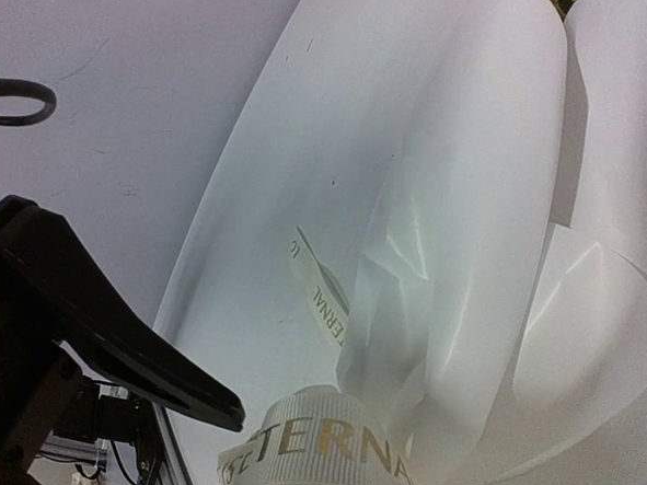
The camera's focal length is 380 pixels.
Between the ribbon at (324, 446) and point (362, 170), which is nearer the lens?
The ribbon at (324, 446).

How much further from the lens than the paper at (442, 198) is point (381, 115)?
About 18.5cm.

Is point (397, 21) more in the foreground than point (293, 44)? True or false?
True.

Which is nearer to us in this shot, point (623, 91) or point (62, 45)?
Point (623, 91).

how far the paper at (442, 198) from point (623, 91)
About 5.4cm.

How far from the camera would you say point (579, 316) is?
About 7.4cm.

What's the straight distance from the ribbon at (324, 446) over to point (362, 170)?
About 22.6cm.

